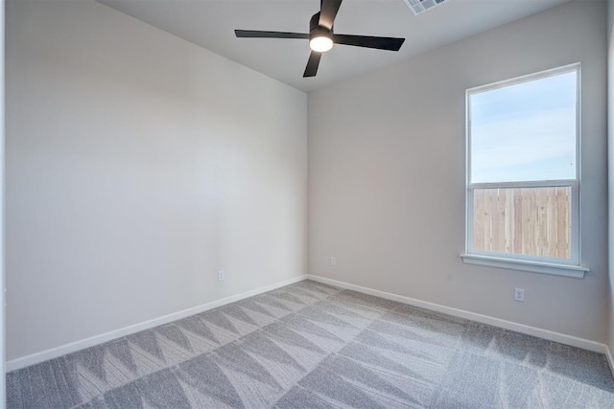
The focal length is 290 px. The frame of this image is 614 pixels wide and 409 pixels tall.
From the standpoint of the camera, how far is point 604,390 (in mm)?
1960

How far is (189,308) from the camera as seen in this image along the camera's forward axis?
317 cm

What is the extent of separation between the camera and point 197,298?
3.24 meters

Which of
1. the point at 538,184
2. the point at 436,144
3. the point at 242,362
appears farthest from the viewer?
the point at 436,144

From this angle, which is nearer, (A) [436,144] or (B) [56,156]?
(B) [56,156]

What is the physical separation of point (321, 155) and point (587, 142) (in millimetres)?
2887

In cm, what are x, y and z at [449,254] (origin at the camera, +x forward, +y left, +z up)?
(320, -155, -54)

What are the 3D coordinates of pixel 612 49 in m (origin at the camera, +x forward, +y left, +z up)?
(2.16, -2.25, 1.14)

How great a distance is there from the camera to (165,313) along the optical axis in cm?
298

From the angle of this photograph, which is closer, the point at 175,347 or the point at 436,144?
the point at 175,347

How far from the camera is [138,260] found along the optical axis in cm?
279

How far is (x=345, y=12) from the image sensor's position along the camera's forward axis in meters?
2.65

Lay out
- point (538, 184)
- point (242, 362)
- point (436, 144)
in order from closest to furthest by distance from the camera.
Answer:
point (242, 362) < point (538, 184) < point (436, 144)

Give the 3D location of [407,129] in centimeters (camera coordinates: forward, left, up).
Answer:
(350, -119, 89)

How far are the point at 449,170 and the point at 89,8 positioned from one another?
145 inches

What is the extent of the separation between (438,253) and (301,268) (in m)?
2.06

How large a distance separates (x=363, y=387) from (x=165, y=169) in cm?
261

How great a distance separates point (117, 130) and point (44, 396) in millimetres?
2044

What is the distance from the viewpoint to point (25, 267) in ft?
7.26

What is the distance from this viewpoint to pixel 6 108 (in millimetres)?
2129

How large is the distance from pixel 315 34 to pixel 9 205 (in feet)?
8.27

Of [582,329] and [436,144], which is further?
[436,144]

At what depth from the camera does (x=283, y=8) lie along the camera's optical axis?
8.47 feet
